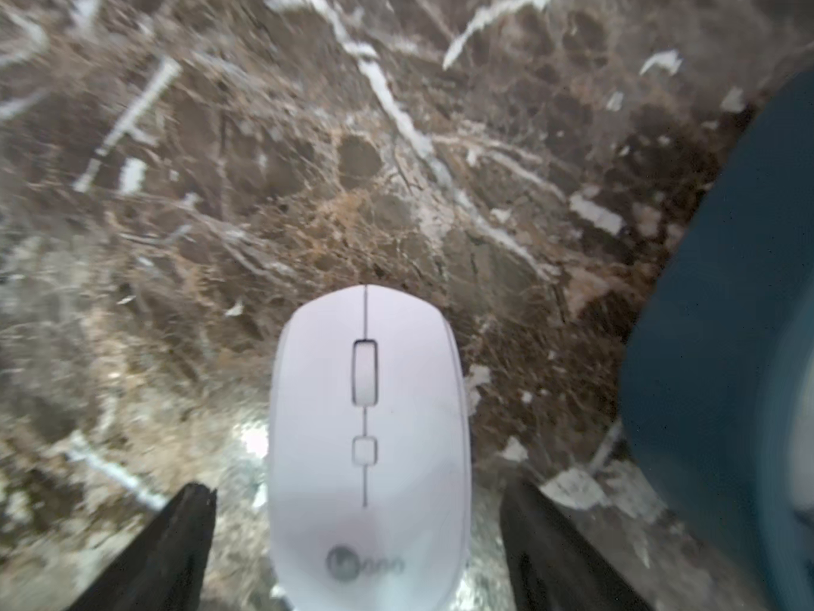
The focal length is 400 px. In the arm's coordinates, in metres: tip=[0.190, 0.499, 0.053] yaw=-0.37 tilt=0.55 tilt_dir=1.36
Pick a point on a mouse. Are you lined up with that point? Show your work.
Mouse: pixel (368, 414)
Where the gripper would land: (356, 491)
Offset right in the image ≈ 0.003 m
Offset up in the image ≈ 0.018 m
Image right, in the arm's axes = (cos(yaw), sin(yaw)) = (cos(-0.37), sin(-0.37)) = (0.932, -0.362)
Image up, in the arm's axes = (-sin(yaw), cos(yaw)) = (0.362, 0.932)
Move = offset right × image right + offset up × image up = 0.003 × (0.932, -0.362) + 0.018 × (0.362, 0.932) = (0.009, 0.016) m
New position = tip + move = (0.190, 0.499) + (0.009, 0.016) = (0.199, 0.515) m
Length of the move = √(0.009² + 0.016²) = 0.018 m
Lined up (within 0.02 m)? 0.018 < 0.02, so yes
